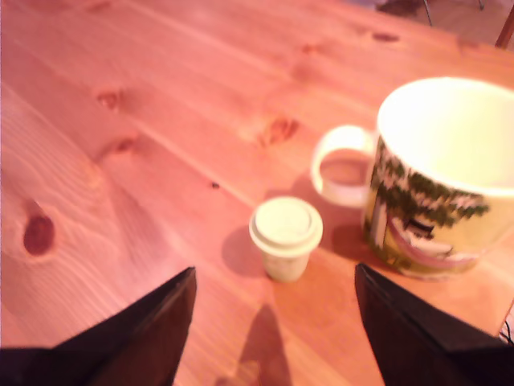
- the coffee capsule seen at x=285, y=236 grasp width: 3.5 cm
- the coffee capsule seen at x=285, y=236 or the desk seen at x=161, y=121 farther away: the desk
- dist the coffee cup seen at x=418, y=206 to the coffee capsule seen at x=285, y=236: 6.1 cm
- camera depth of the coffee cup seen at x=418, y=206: 16.1 cm
